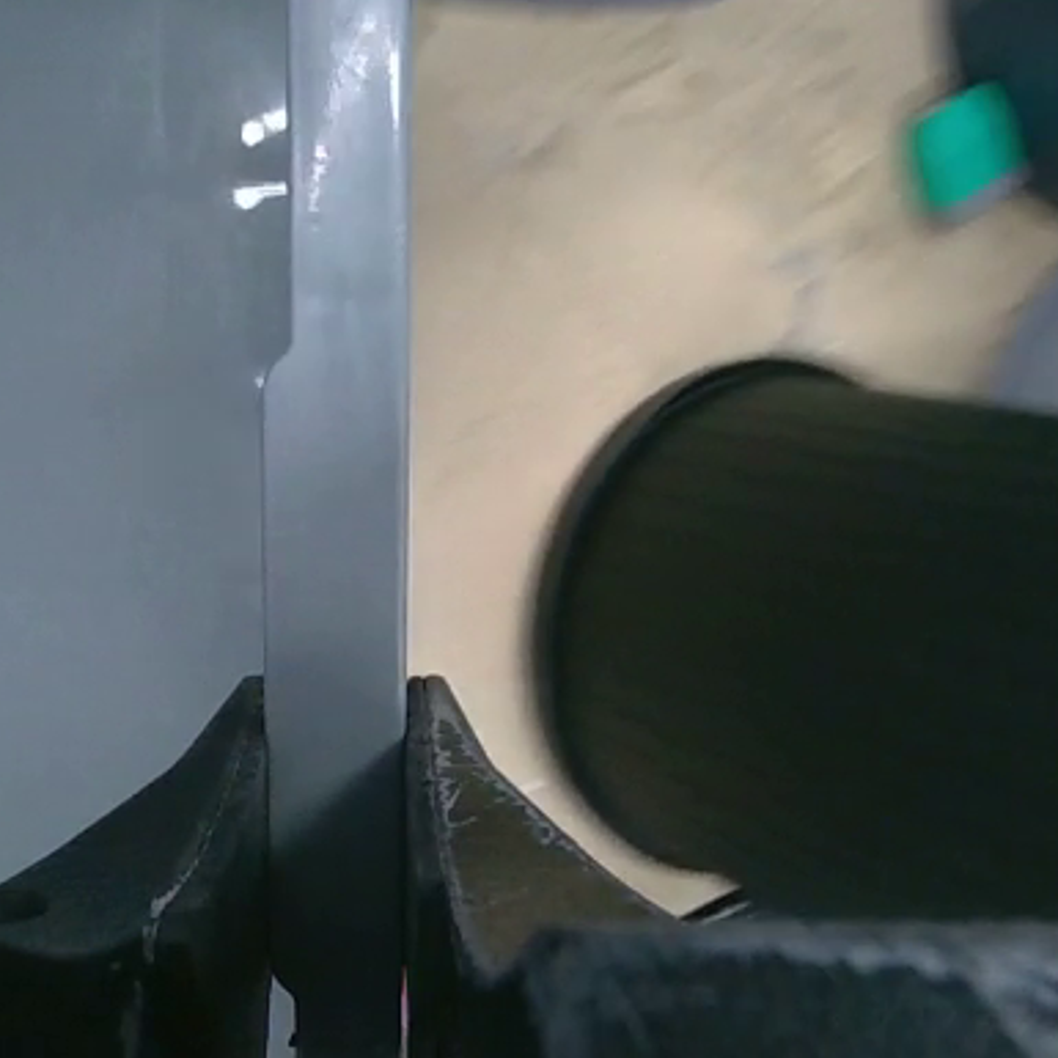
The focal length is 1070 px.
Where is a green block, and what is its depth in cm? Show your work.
Location: (965, 149)
Edges: (916, 176), (1015, 127)
Span in pixels = sqrt((1015 - 916)^2 + (176 - 127)^2) = 110 px
Real span ≈ 5.3 cm
Distance = focal length * real span / span in pixels = 1070 * 5.3 / 110 = 51.6 cm
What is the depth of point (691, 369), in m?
0.464
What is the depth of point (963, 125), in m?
0.479
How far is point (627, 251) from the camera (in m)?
0.443
